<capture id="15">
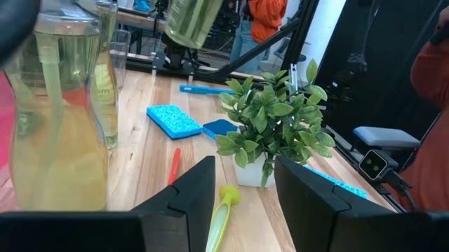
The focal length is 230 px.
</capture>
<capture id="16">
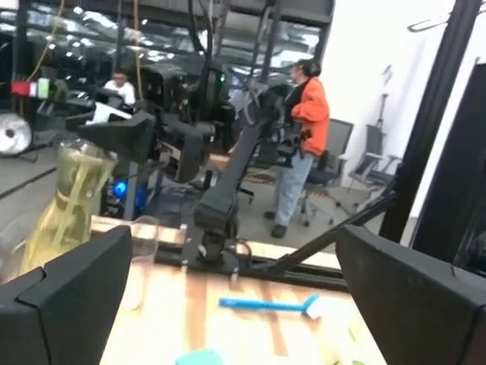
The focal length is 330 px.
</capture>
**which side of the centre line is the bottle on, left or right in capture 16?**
left

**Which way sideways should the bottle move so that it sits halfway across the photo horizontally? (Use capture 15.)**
right

